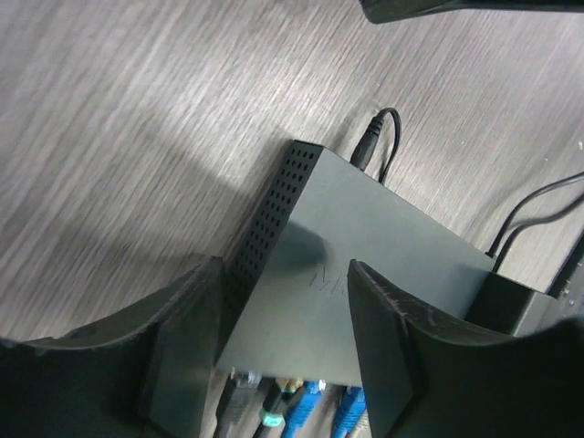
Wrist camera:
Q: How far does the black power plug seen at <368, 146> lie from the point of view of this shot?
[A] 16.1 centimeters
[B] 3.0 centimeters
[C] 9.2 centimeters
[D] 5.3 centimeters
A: A
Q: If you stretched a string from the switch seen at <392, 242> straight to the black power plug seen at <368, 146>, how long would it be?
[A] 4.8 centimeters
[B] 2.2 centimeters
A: A
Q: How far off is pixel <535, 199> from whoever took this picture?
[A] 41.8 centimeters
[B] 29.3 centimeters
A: B
